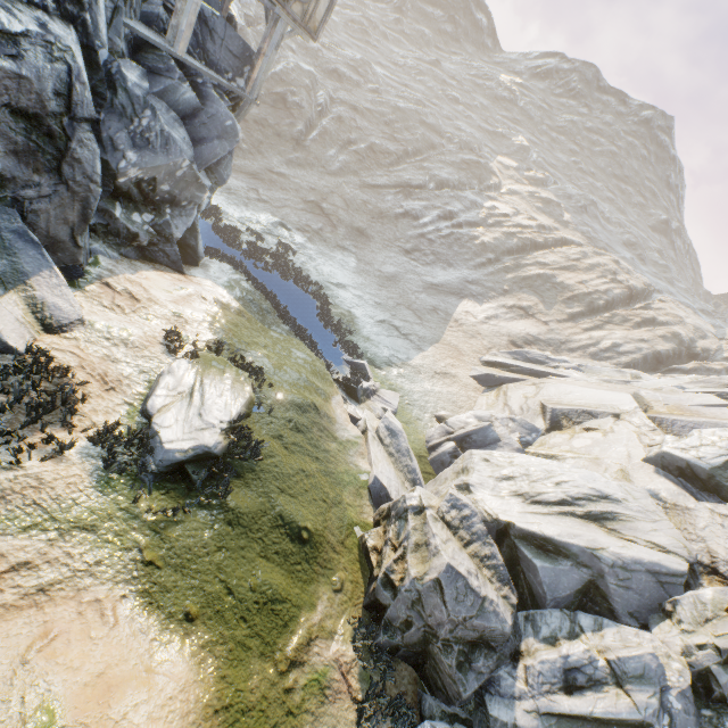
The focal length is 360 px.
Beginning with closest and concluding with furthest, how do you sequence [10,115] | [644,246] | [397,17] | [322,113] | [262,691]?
[262,691] → [10,115] → [322,113] → [644,246] → [397,17]

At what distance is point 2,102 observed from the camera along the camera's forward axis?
19.0 feet

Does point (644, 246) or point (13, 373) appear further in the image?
point (644, 246)

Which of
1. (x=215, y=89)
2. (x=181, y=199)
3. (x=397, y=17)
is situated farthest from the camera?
(x=397, y=17)

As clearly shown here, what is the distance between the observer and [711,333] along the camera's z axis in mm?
35781

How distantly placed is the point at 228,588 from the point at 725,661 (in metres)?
9.27

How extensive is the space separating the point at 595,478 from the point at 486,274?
2382 centimetres

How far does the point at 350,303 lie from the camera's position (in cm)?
2256

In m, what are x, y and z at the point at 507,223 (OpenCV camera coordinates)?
(15.44, -15.08, 39.06)

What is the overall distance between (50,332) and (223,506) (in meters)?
4.77

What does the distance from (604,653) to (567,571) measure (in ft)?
5.24

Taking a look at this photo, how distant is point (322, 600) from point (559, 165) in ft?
262

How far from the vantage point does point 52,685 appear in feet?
13.1

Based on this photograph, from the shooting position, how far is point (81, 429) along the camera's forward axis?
252 inches

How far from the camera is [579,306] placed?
1262 inches

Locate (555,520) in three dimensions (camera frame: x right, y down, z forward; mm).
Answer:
(5175, 4223, 9828)

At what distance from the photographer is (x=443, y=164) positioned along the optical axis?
42094 millimetres

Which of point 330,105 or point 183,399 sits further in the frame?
point 330,105

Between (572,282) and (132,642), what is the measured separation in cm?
3893

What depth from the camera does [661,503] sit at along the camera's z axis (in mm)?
11180

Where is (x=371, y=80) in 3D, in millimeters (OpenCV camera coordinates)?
(957, -36718, 47094)

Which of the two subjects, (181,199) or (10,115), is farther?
(181,199)

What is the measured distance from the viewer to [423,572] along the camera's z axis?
7.50 m
